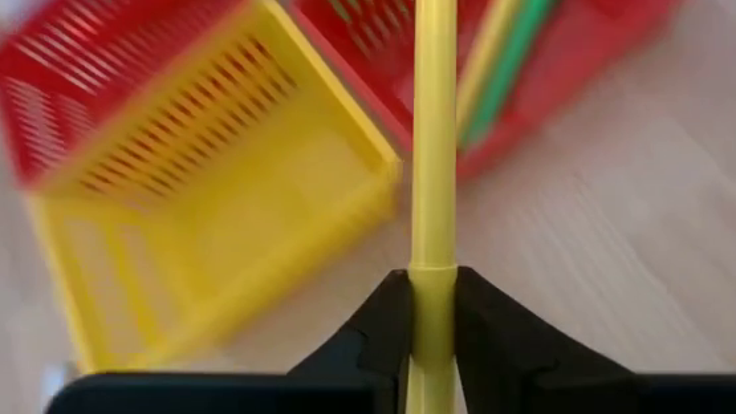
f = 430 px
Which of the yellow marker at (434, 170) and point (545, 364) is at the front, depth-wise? Comparing the yellow marker at (434, 170) and point (545, 364), the smaller distance from the camera belongs to point (545, 364).
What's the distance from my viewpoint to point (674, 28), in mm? Point (674, 28) lies at roughly 189 millimeters from the camera.
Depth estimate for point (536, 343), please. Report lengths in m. Seen from the camera, point (536, 343) lies at a depth of 0.067 meters.
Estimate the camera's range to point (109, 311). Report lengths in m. Measured from the camera, point (109, 311) is 0.200 meters away.
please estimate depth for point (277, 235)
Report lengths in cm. The camera is separated from point (277, 235) by 22.8 centimeters.
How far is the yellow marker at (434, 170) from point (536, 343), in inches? The 3D distance between the yellow marker at (434, 170) and point (536, 343) comes to 1.9 inches.
